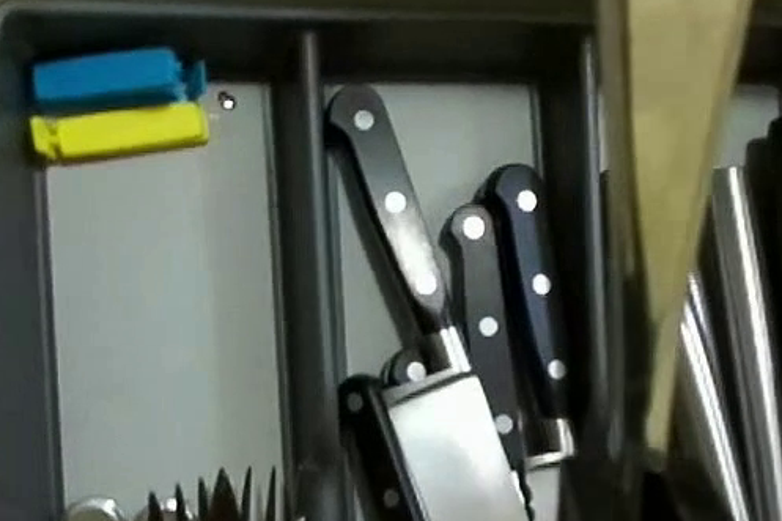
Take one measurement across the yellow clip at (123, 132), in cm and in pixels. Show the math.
Physical size ≈ 6.3 cm
Edges: (34, 141), (207, 124)
Apparent size = √((207 - 34)² + (141 - 124)²) = 174 px
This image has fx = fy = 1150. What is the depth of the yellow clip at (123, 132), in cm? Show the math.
Depth = focal length · physical size / apparent size = 1150 · 6.3 / 174 = 41.6 cm
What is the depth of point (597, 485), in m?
0.16
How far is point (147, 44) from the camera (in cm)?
42.4
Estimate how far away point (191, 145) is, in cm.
44.4
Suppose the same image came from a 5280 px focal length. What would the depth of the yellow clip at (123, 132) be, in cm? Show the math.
Depth = focal length · physical size / apparent size = 5280 · 6.3 / 174 = 191.2 cm
